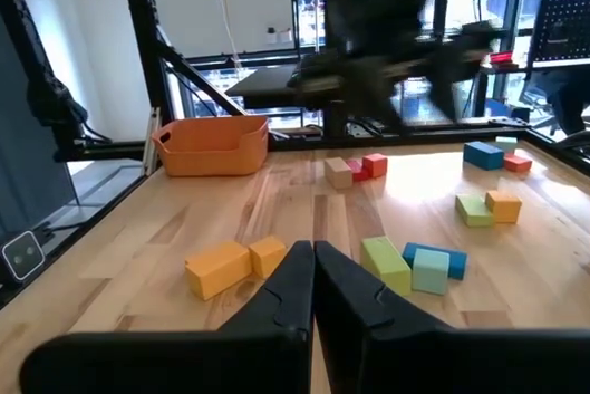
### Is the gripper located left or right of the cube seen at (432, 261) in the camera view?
Left.

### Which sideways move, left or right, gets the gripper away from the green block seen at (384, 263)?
Left.

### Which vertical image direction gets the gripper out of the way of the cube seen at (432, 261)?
Up.

